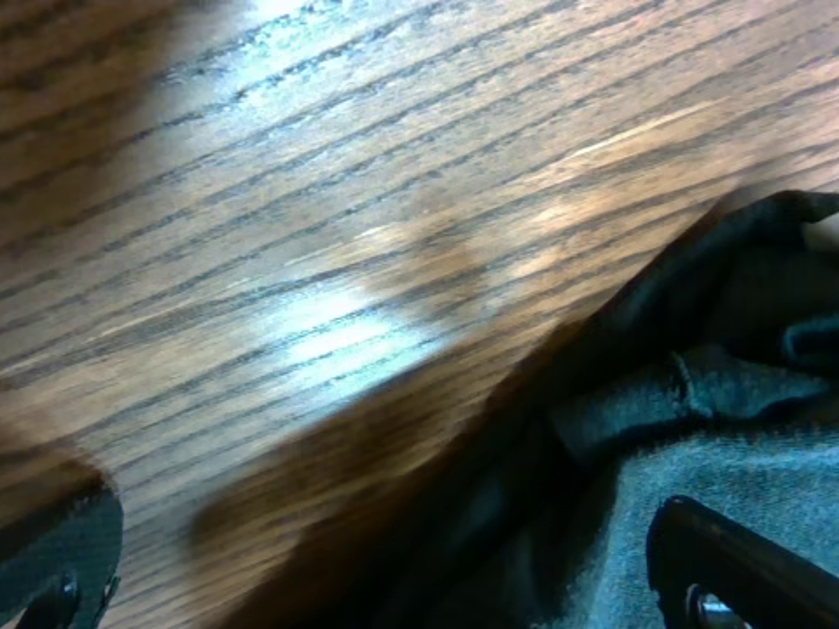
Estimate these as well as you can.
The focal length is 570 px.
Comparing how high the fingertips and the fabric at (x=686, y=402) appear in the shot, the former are lower.
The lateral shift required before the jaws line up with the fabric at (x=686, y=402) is 57 mm to the right.
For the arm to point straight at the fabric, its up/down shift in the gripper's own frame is 11 mm up.
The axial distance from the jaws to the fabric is 17 mm.
